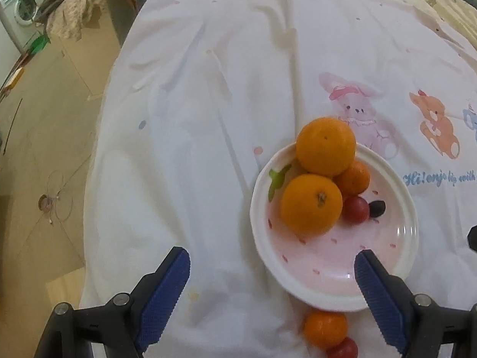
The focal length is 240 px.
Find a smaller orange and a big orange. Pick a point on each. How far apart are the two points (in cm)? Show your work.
Smaller orange: pixel (353, 182), depth ≈ 25.0 cm
Big orange: pixel (326, 143), depth ≈ 22.1 cm
Gap across the image ≈ 5.2 cm
Depth gap = 25.0 − 22.1 = 2.9 cm
Total distance = √(gap across the image² + depth gap²) = √(5.2² + 2.9²) = 6.0 cm
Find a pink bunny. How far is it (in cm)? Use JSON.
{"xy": [351, 99], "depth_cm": 32.1}
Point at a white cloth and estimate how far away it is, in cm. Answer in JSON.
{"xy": [236, 52], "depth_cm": 31.2}
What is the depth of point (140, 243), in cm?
19.6
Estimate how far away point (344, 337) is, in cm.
19.1
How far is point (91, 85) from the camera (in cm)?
62.5
